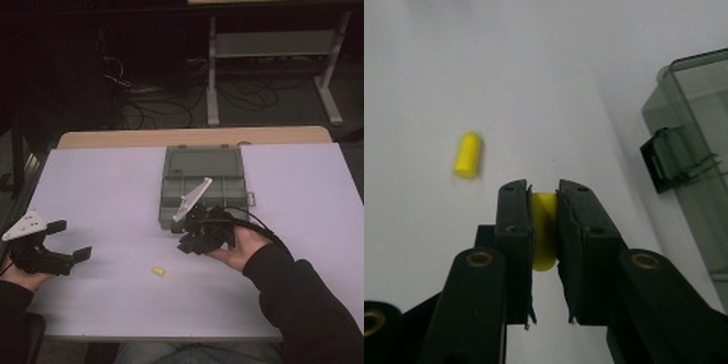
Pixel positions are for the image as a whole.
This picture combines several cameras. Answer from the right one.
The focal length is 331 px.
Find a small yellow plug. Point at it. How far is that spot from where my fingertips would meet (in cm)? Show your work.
Where the fingertips would meet: at (535, 201), depth: about 11.2 cm
Small yellow plug: at (542, 231), depth: about 8.8 cm
Ahead = object depth - fingertip depth = 8.8 - 11.2 = -2.4 cm
Right of the fingertips: about 0.0 cm
Down from the fingertips: about 0.7 cm
Distance = sqrt(ahead^2 + right^2 + down^2) = sqrt((-2.4)^2 + 0.0^2 + 0.7^2) = 2.5 cm
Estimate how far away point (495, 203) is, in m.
0.179
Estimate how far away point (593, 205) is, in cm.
7.9
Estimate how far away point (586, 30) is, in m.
0.210
